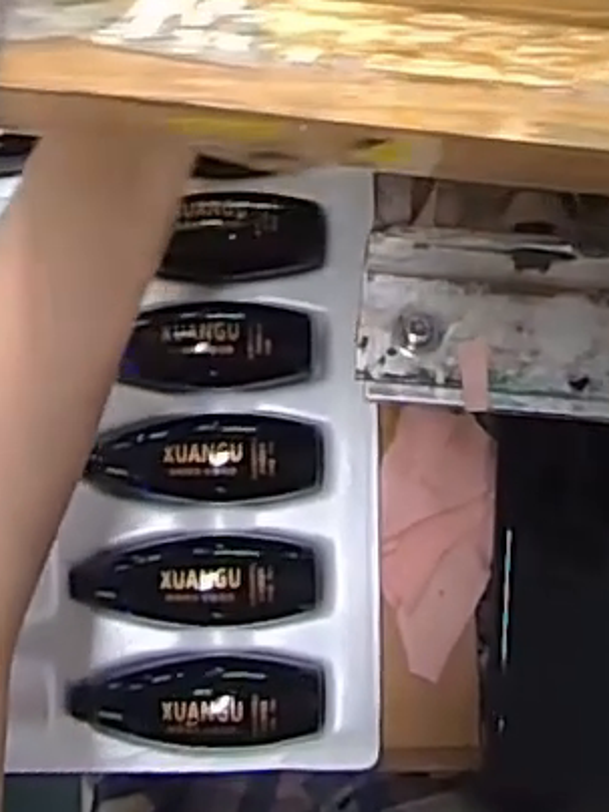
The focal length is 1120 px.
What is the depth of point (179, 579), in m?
0.452
